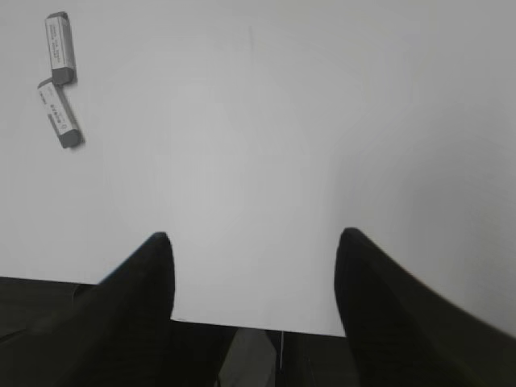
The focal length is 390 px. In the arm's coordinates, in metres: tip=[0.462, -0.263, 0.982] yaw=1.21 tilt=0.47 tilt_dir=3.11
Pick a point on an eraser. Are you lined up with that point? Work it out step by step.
Eraser: at (60, 114)
Where the gripper would land: (290, 215)
Offset right in the picture ≈ -0.188 m
Offset up in the picture ≈ 0.083 m
Picture right, in the arm's axes = (cos(yaw), sin(yaw)) = (cos(1.21), sin(1.21)) = (0.353, 0.936)
Picture up, in the arm's axes = (-sin(yaw), cos(yaw)) = (-0.936, 0.353)
Move = offset right * picture right + offset up * picture up = -0.188 * (0.353, 0.936) + 0.083 * (-0.936, 0.353) = (-0.144, -0.147) m
Target = tip + move = (0.462, -0.263) + (-0.144, -0.147) = (0.318, -0.410) m
Distance to move = sqrt((-0.144)^2 + (-0.147)^2) = 0.206 m
Lined up (within 0.02 m)? 0.206 >= 0.02, so no
